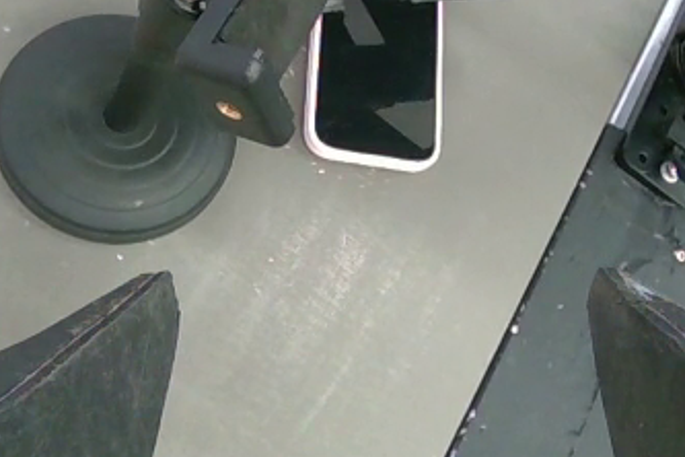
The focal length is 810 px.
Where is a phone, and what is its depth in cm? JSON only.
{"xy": [375, 48], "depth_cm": 44.5}
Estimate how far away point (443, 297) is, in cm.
43.4
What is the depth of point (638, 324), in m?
0.120
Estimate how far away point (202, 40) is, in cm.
20.3
